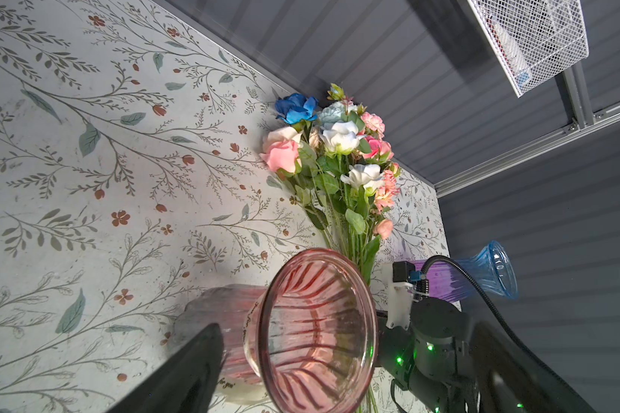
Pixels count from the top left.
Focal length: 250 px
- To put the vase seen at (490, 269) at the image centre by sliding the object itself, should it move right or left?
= left
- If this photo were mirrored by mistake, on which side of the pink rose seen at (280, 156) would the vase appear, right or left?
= left
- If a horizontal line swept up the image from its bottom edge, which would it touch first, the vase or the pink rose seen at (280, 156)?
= the vase
